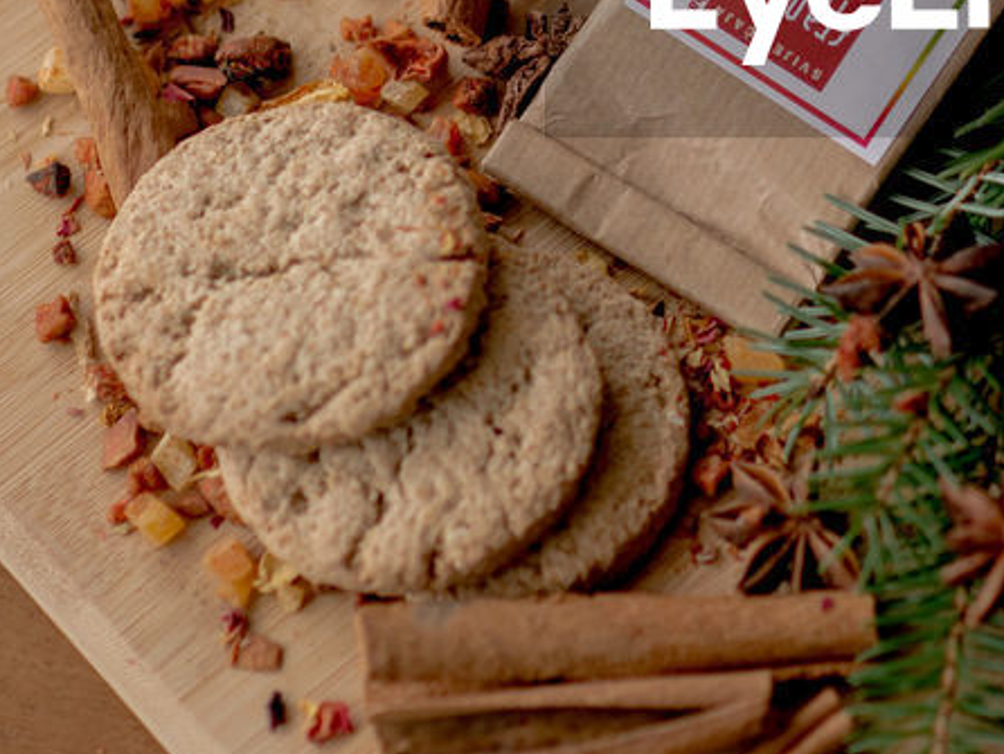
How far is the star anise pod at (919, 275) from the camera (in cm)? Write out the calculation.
Endpoints: (864, 243), (985, 307)
True size: about 2.1 cm
Size in the image = sqrt((985 - 864)^2 + (307 - 243)^2) = 137 px
Focal length: about 3520 px
Depth = focal length * true size / size in the image = 3520 * 2.1 / 137 = 54.0 cm
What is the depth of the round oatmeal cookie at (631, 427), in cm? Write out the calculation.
Endpoints: (565, 249), (539, 595)
True size: about 5.7 cm
Size in the image = sqrt((565 - 539)^2 + (595 - 249)^2) = 347 px
Depth = focal length * true size / size in the image = 3520 * 5.7 / 347 = 57.8 cm
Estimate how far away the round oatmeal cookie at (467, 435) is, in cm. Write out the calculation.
Endpoints: (270, 553), (585, 329)
True size: about 6.2 cm
Size in the image = sqrt((585 - 270)^2 + (553 - 329)^2) = 387 px
Depth = focal length * true size / size in the image = 3520 * 6.2 / 387 = 56.4 cm
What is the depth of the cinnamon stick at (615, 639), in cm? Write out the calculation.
Endpoints: (360, 655), (873, 610)
True size: about 8.3 cm
Size in the image = sqrt((873 - 360)^2 + (655 - 610)^2) = 515 px
Depth = focal length * true size / size in the image = 3520 * 8.3 / 515 = 56.7 cm
